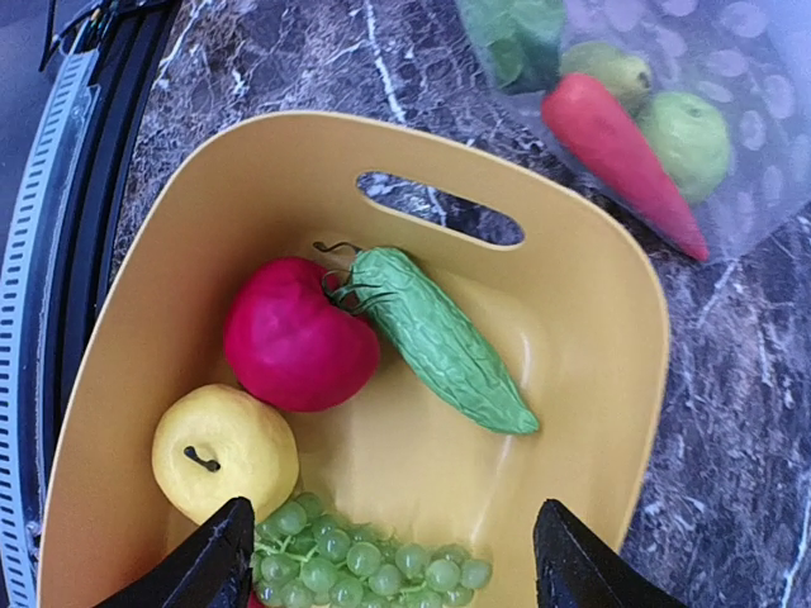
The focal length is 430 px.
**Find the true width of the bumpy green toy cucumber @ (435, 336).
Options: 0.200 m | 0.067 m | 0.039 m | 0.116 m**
0.039 m

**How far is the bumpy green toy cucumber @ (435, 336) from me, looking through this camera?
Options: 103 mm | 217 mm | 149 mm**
217 mm

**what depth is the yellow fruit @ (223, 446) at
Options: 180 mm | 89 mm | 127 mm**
180 mm

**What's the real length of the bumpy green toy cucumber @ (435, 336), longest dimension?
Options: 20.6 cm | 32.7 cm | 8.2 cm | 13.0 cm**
13.0 cm

